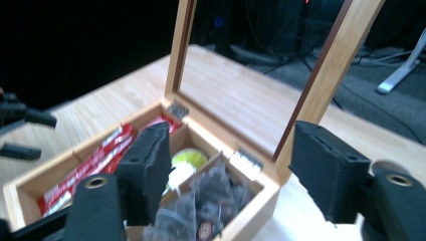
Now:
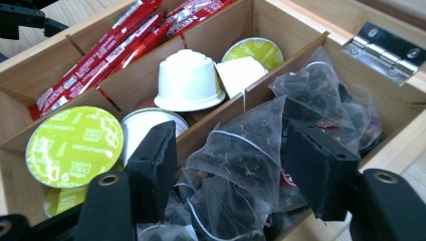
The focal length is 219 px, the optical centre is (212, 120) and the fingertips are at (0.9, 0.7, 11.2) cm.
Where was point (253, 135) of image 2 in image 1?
[181, 210]
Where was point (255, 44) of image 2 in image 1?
[189, 152]
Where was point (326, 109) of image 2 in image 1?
[221, 193]
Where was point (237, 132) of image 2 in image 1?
[173, 209]
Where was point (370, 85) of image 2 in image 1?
[244, 178]
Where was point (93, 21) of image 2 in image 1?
[91, 140]
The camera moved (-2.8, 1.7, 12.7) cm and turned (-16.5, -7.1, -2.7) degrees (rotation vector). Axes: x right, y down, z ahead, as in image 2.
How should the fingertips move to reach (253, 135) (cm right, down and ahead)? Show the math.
Same point in image 1: (181, 210)
Lens distortion: small
With the camera's turn undone = (181, 210) rotated by (16.5, 7.1, 2.7) degrees = (207, 141)
Disparity in x = 207 - 253 = -46 px
Pixels from centre = 207 - 212 = -5 px
Depth = (focal length * move right - pixels from centre * move ahead) / disparity = (219 * (-2.8) - (-5) * 12.7) / (-46) = (-613.2 - (-63.5)) / (-46) = -549.7 / (-46) = 12.0 cm
Right of the camera = (x - centre x) * depth / focal length = (253 - 212) * 12.0 / 219 = 2.2 cm
Down from the camera = (y - centre y) * depth / focal length = (135 - 120) * 12.0 / 219 = 0.8 cm
Offset = (right, down, depth) - fingertips = (2.2, 0.8, 12.0) - (0.9, 0.7, 11.2) = (1.3, 0.1, 0.8) cm
Between the fingers? maybe
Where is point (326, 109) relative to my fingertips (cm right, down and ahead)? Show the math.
Same point in image 1: (221, 193)
Lens distortion: small
With the camera's turn undone = (221, 193) rotated by (16.5, 7.1, 2.7) degrees = (246, 129)
Disparity in x = 246 - 326 = -80 px
Pixels from centre = 246 - 212 = 34 px
Depth = (focal length * move right - pixels from centre * move ahead) / disparity = (219 * (-2.8) - 34 * 12.7) / (-80) = (-613.2 - 431.8) / (-80) = -1045 / (-80) = 13.1 cm
Right of the camera = (x - centre x) * depth / focal length = (326 - 212) * 13.1 / 219 = 6.8 cm
Down from the camera = (y - centre y) * depth / focal length = (109 - 120) * 13.1 / 219 = -0.7 cm
Offset = (right, down, depth) - fingertips = (6.8, -0.7, 13.1) - (0.9, 0.7, 11.2) = (5.9, -1.4, 1.9) cm
Between the fingers? no
